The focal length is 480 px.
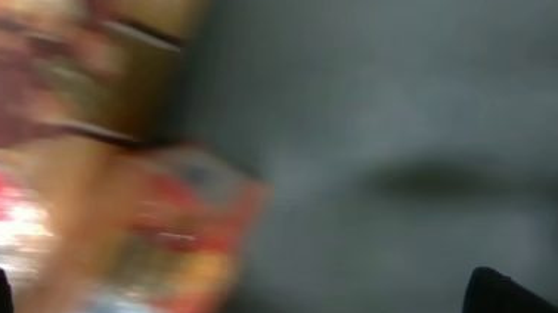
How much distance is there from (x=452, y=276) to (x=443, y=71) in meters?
0.056

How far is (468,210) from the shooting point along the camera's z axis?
0.449 feet

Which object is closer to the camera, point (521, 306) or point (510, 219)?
point (521, 306)

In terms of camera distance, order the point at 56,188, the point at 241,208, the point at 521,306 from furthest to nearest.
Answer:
the point at 241,208
the point at 56,188
the point at 521,306

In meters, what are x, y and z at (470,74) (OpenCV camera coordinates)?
(0.051, -0.022, 0.132)

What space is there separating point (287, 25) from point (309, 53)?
0.033 feet

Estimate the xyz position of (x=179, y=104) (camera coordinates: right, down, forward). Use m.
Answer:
(-0.030, -0.016, 0.141)

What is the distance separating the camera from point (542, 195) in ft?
0.438

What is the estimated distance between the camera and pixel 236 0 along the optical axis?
0.135 meters

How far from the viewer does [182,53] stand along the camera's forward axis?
0.137m

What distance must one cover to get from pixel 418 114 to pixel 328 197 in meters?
0.034

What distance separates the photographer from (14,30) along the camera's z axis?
11.2cm

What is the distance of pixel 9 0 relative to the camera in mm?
110

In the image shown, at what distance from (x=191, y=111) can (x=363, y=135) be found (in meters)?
0.050

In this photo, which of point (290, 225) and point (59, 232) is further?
point (290, 225)

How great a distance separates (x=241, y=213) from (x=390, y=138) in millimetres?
48

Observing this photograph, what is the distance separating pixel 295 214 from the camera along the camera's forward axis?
0.467 ft

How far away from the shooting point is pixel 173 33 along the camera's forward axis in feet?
0.414

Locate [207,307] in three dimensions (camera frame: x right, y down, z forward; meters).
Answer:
(-0.022, 0.046, 0.149)

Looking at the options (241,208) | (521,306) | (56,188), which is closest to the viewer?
(521,306)

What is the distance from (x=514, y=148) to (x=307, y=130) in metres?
0.054

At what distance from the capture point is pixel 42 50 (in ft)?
0.371
